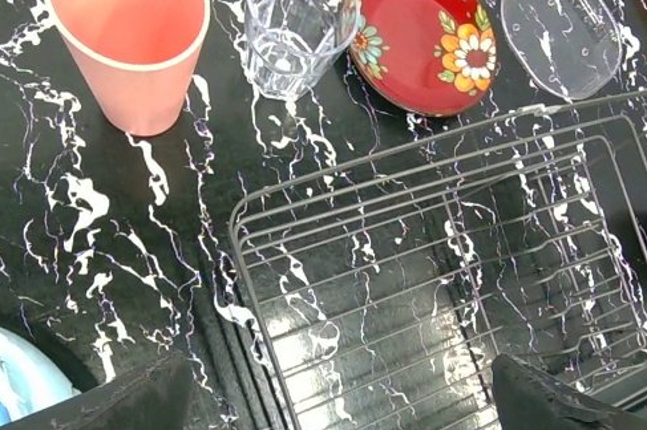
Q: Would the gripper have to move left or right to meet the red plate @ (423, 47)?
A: Right.
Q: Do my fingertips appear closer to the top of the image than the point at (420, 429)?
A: Yes.
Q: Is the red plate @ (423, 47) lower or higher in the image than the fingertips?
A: Higher.
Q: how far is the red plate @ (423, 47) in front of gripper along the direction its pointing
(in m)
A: 0.415 meters.
